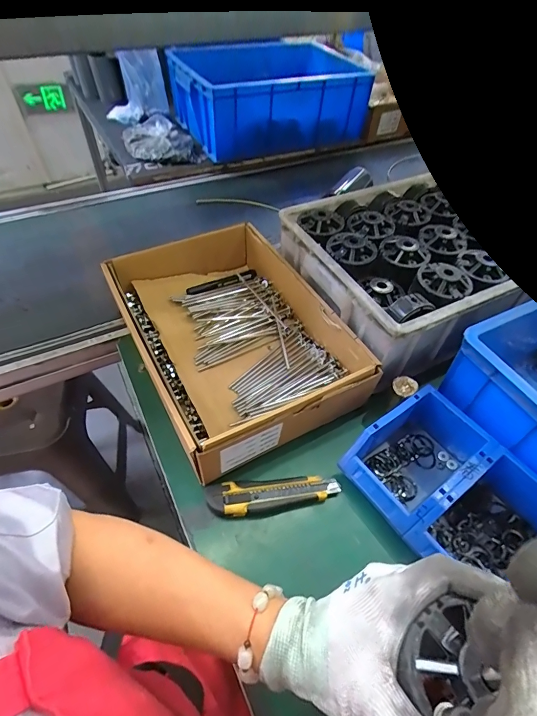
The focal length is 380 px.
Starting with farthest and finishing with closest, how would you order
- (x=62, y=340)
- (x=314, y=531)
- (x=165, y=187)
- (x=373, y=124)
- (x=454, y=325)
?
(x=373, y=124), (x=165, y=187), (x=62, y=340), (x=454, y=325), (x=314, y=531)

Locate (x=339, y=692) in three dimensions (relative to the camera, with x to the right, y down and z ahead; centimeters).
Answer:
(3.8, 18.1, 20.7)

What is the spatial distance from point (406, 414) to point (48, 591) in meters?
0.408

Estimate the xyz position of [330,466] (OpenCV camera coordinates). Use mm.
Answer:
(84, 147, 519)

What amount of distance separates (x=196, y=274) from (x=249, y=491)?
395 mm

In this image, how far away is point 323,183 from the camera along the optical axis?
49.50 inches

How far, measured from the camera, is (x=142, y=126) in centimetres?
114.7

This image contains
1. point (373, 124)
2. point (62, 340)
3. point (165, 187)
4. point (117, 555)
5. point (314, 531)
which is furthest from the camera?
point (373, 124)

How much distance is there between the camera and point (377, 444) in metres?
0.505

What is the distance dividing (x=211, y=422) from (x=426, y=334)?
0.310 metres

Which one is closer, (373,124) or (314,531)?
(314,531)

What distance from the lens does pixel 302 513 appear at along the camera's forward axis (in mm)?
469

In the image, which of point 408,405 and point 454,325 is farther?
point 454,325

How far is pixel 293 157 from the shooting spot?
3.753 ft

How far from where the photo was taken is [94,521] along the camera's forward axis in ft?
1.012

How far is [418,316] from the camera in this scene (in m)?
0.475

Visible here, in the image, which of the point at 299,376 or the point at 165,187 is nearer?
the point at 299,376

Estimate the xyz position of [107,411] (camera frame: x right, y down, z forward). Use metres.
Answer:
(-0.516, 0.170, 1.231)

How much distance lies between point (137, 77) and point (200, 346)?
3.234 ft

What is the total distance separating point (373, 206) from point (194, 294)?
0.334 metres

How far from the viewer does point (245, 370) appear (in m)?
0.552

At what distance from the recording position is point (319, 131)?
1.099 metres

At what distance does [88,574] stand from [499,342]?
482 mm
